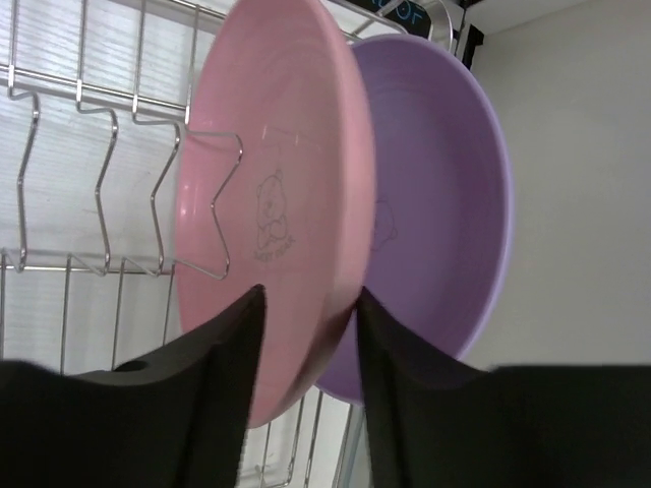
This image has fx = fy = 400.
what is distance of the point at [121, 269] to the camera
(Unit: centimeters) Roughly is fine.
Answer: That's 27 cm.
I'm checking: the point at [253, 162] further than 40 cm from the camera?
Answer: No
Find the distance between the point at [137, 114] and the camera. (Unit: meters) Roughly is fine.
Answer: Maybe 0.26 m.
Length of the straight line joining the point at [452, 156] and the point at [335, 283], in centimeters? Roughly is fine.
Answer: Estimated: 9 cm.
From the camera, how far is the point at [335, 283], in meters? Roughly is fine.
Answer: Roughly 0.13 m.
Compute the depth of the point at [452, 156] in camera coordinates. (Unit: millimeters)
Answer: Around 180 mm.
